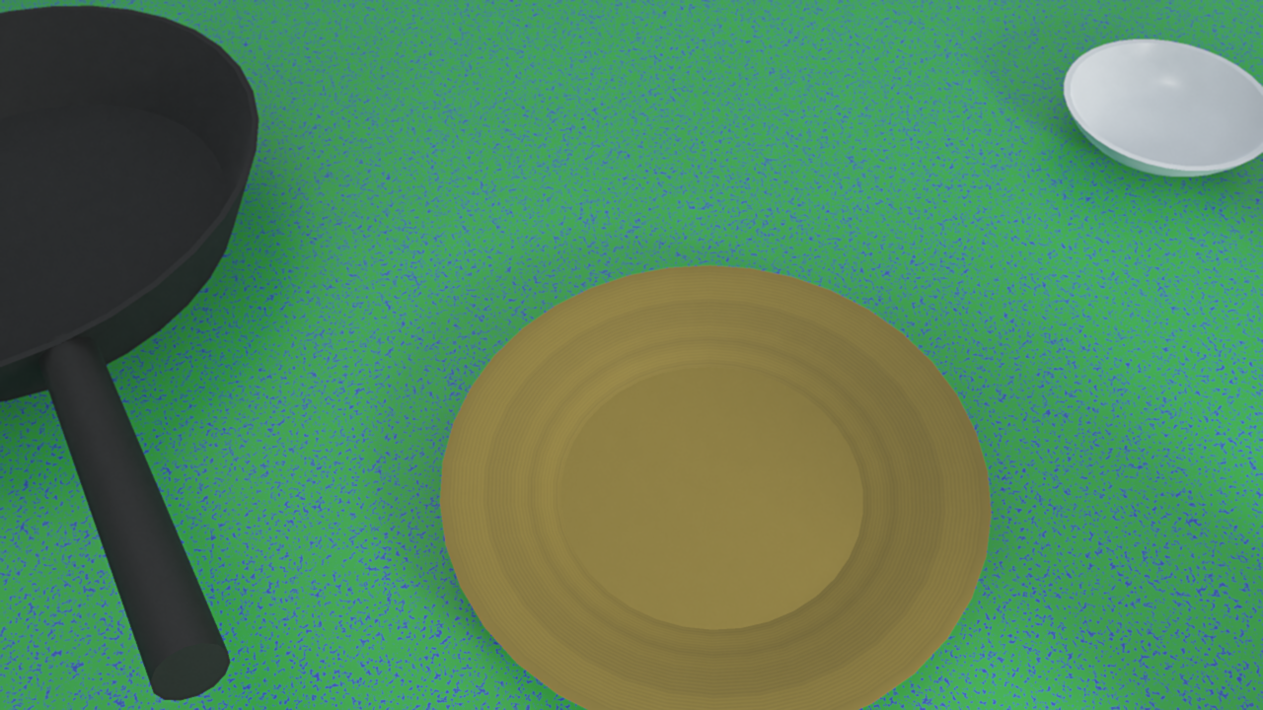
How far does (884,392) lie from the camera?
426mm

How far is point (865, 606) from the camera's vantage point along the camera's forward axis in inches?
14.70

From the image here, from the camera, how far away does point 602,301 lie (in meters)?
0.453

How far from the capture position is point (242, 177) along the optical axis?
0.464m

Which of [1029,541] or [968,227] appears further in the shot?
[968,227]

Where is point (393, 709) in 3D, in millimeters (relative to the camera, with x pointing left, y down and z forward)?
(81, 120, 366)

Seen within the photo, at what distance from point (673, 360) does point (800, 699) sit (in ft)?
0.497

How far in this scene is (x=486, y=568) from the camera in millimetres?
380

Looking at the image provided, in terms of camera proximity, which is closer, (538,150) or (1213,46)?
(538,150)

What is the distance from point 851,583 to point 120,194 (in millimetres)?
385

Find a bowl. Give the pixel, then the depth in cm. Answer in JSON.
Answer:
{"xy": [1166, 106], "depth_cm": 53.7}

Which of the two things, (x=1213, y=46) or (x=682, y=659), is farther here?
(x=1213, y=46)

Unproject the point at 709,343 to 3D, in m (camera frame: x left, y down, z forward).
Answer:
(-0.033, -0.005, 0.449)

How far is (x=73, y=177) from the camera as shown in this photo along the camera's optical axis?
52.7 cm

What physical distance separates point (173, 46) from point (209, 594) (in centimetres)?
28.9

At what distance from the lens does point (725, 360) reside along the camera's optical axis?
1.465 ft

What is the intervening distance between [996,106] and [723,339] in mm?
213

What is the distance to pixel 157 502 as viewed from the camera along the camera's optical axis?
0.352 meters
